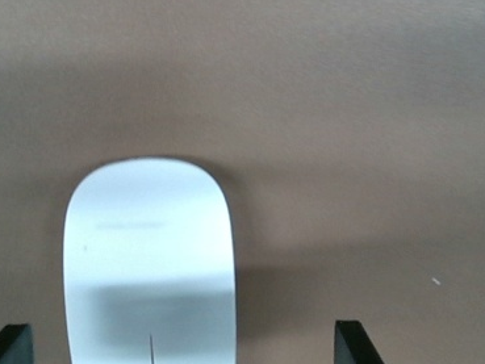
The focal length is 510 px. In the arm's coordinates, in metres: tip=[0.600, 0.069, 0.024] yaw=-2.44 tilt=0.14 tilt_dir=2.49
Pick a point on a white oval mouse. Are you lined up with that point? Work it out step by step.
White oval mouse: at (149, 255)
Spot straight below the gripper: (187, 302)
Gap right in the picture ≈ -0.013 m
Gap up in the picture ≈ 0.019 m
Picture right, in the arm's axes = (cos(yaw), sin(yaw)) = (cos(-2.44), sin(-2.44)) = (-0.764, -0.645)
Picture up, in the arm's axes = (-sin(yaw), cos(yaw)) = (0.645, -0.764)
Move = gap right × picture right + gap up × picture up = -0.013 × (-0.764, -0.645) + 0.019 × (0.645, -0.764) = (0.022, -0.006) m
Target = tip + move = (0.600, 0.069) + (0.022, -0.006) = (0.622, 0.063) m
Distance to move = √(0.022² + (-0.006)²) = 0.023 m
Lined up (within 0.02 m)? 0.023 ≥ 0.02, so no
